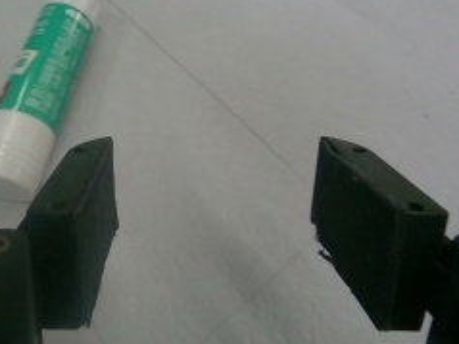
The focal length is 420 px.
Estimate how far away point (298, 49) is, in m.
0.194
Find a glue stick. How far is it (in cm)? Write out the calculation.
Location: (4, 170)
Edge pixels: (7, 79), (66, 104)
Span in pixels = √((66 − 7)² + (104 − 79)²) = 64 px
True span ≈ 2.3 cm
Distance from the camera = focal length × true span ÷ span in pixels = 420 × 2.3 ÷ 64 = 15.1 cm
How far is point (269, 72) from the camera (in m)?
0.188
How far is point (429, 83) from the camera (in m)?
0.182
